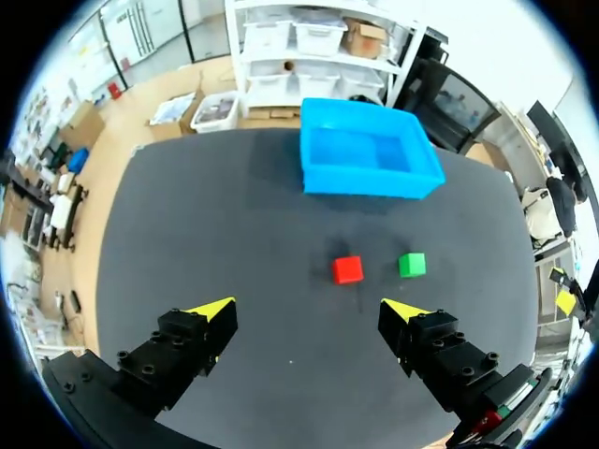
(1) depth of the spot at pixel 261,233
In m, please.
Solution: About 0.272 metres from the camera.
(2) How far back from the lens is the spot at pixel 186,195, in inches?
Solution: I'd say 11.0 inches.
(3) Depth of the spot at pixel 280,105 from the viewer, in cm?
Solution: The spot at pixel 280,105 sits about 126.6 centimetres away.
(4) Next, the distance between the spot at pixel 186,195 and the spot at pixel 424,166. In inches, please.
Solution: Best guess: 16.2 inches.
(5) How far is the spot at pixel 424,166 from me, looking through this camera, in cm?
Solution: About 29.5 centimetres.
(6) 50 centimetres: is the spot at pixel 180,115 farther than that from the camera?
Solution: yes
